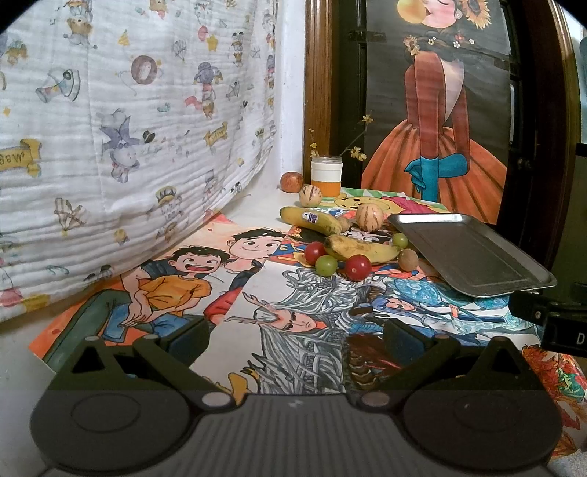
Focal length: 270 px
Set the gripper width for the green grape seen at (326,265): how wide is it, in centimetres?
2.6
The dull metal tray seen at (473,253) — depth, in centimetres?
37.7
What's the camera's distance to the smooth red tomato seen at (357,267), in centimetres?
29.6
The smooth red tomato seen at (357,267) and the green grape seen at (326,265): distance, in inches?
1.4
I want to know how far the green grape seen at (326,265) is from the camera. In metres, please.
0.307
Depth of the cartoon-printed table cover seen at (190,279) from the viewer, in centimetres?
29.2
